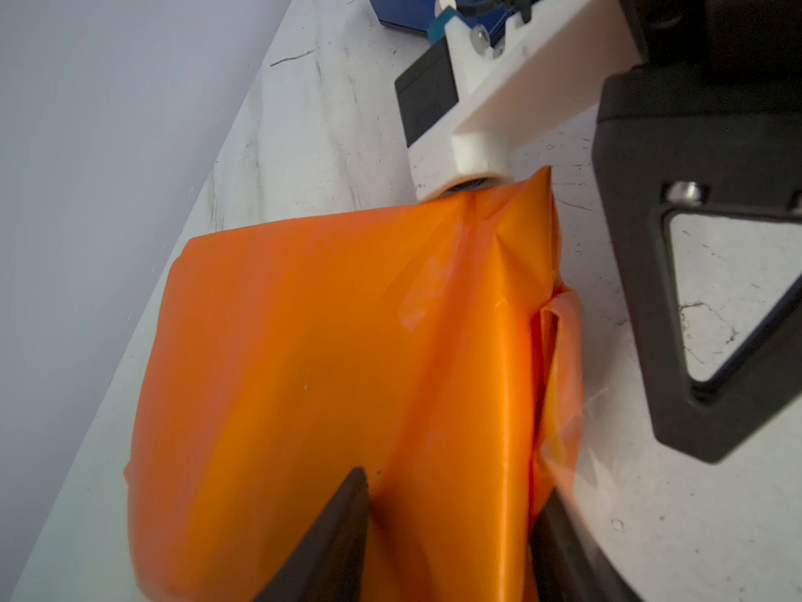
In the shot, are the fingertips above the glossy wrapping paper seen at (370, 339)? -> No.
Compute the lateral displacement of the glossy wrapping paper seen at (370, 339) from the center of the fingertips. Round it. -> Left by 0.03 meters.
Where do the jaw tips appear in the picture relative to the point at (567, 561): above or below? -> Above.
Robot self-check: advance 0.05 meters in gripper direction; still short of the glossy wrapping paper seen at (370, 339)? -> No.
